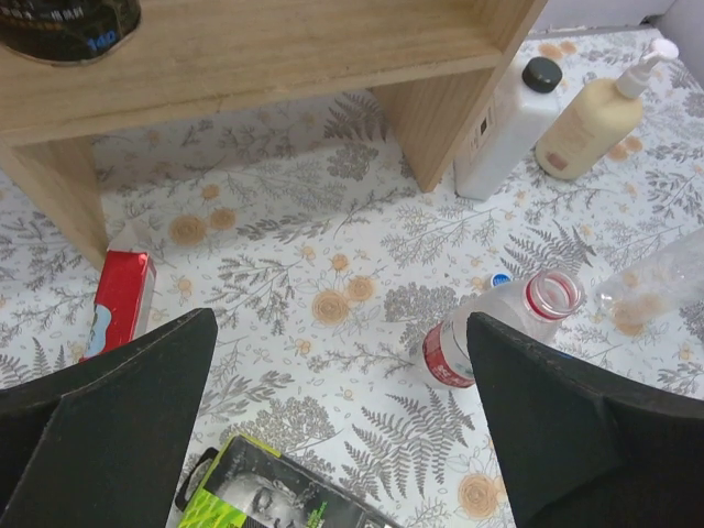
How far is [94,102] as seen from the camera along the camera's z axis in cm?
28.0

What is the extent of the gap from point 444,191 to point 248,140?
0.260 meters

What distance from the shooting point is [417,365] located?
462 mm

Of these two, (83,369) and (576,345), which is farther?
(576,345)

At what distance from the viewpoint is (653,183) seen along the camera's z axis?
0.620 m

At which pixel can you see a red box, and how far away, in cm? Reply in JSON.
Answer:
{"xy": [119, 303], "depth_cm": 39.2}

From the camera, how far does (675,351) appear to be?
0.516m

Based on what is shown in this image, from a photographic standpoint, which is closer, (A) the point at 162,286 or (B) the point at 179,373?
(B) the point at 179,373

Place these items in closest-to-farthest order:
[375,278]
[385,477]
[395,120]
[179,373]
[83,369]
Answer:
[83,369]
[179,373]
[385,477]
[375,278]
[395,120]

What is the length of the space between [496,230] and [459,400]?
0.221 metres

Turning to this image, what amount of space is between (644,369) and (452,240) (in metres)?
0.268

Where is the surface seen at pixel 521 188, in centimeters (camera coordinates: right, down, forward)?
(24.1, -10.7, 57.9)

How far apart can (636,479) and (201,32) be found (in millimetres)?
359

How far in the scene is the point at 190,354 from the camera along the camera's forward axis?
128 millimetres

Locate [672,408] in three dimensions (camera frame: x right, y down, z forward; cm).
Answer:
(4.9, 2.1, 6.3)

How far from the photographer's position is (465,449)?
1.427 ft

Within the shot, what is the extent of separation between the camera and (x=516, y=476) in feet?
0.363

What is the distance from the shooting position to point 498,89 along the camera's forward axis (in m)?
0.449

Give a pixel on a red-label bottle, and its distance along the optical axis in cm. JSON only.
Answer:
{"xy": [449, 343], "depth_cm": 37.5}
